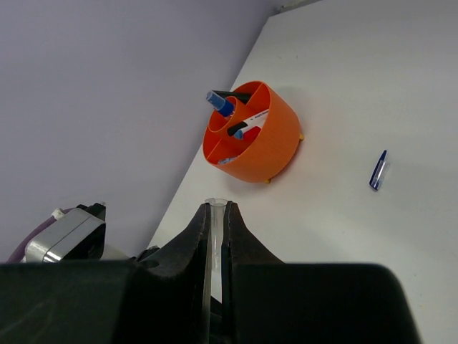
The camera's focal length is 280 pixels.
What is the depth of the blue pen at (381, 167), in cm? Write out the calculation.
Physical span: about 4.7 cm
Opposite edges: (372, 189), (387, 154)
Span in the image = sqrt((387 - 372)^2 + (189 - 154)^2) = 38 px
Depth = focal length * physical span / span in the image = 280 * 4.7 / 38 = 34.6 cm
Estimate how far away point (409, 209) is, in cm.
29.2
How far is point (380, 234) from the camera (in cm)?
30.3
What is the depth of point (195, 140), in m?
0.71
